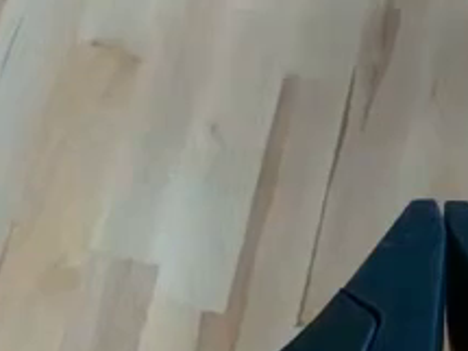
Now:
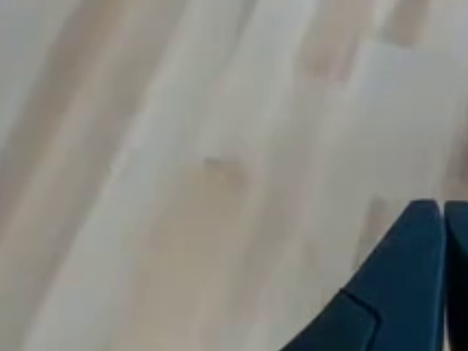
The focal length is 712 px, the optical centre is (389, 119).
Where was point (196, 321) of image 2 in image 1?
[98, 219]
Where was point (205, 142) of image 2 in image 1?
[90, 23]
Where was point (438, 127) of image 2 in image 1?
out of view
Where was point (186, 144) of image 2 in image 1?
[68, 26]
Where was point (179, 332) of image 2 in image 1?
[80, 232]
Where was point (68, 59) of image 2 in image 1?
out of view
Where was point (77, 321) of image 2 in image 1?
out of view
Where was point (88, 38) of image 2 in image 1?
out of view
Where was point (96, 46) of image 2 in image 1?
out of view
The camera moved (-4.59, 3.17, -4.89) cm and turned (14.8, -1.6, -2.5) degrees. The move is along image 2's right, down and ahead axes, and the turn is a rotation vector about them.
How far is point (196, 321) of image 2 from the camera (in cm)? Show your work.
In image 1: (98, 219)
Lens distortion: small
Corrected for the turn = (98, 219) rotated by (-14.8, 1.6, 2.5) degrees = (93, 402)
Parallax in x = 93 - 196 = -103 px
Pixels from centre = 93 - 389 = -296 px
Depth = (focal length · move right - pixels from centre · move ahead) / parallax = (712 · (-4.59) - (-296) · (-4.89)) / (-103) = (-3268.08 - 1447.44) / (-103) = -4715.52 / (-103) = 45.8 cm
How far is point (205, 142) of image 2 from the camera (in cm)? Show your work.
In image 1: (90, 23)
Lens distortion: small
Corrected for the turn = (90, 23) rotated by (-14.8, 1.6, 2.5) degrees = (115, 196)
Parallax in x = 115 - 205 = -90 px
Pixels from centre = 115 - 389 = -274 px
Depth = (focal length · move right - pixels from centre · move ahead) / parallax = (712 · (-4.59) - (-274) · (-4.89)) / (-90) = (-3268.08 - 1339.86) / (-90) = -4607.94 / (-90) = 51.2 cm
